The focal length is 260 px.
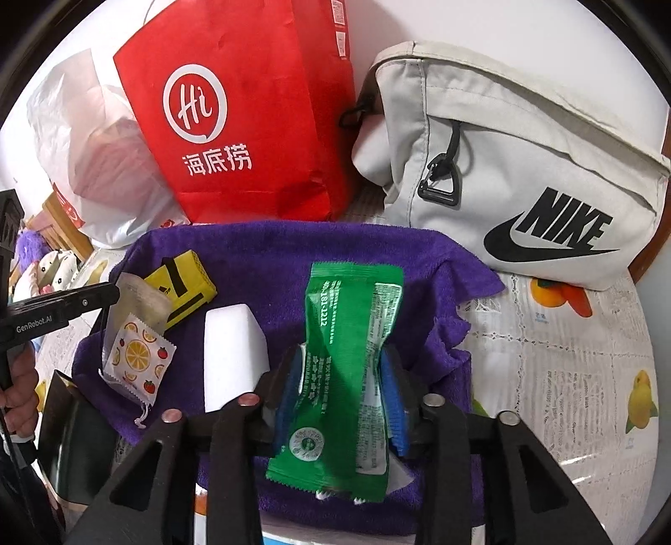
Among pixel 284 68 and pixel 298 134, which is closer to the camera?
pixel 284 68

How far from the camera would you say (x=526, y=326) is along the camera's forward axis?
17.3 cm

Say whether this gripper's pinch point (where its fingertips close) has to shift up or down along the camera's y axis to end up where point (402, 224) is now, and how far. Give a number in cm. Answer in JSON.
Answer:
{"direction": "up", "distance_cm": 8.8}

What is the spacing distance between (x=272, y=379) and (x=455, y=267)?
14.4 cm

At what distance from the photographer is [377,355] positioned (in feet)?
0.365

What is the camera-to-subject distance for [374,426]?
0.310 ft

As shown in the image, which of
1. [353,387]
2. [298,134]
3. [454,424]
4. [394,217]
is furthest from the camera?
[394,217]

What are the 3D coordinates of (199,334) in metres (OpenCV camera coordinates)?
(-0.121, 0.043, 0.195)

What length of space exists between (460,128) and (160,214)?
368 millimetres

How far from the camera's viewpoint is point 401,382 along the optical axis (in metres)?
0.083

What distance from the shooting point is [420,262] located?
0.186m

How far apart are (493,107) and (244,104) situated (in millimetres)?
185

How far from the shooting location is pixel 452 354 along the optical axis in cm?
13.1

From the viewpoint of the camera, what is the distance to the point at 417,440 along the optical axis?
60 millimetres

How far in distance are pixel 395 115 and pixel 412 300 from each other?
0.141m

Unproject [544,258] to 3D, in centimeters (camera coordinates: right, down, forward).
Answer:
(16.9, -2.2, 16.4)

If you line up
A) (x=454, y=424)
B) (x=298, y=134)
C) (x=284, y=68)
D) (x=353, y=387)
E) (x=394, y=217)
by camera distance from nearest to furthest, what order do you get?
(x=454, y=424) < (x=353, y=387) < (x=284, y=68) < (x=298, y=134) < (x=394, y=217)

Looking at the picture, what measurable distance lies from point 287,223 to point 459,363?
174 millimetres

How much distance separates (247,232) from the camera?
0.225 m

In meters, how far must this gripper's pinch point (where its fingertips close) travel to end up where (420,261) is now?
0.099

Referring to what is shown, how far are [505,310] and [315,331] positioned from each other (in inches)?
6.44

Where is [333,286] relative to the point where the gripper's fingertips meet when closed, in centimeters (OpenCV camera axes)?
(-0.5, -3.5, 0.6)

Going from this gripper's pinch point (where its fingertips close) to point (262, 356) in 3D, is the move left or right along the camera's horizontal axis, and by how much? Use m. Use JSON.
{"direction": "left", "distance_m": 0.048}

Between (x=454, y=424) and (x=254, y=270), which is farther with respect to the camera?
(x=254, y=270)

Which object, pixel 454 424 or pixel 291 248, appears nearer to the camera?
pixel 454 424

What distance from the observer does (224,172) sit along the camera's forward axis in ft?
0.725

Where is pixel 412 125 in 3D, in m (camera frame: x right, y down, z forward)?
(0.054, -0.121, 0.164)
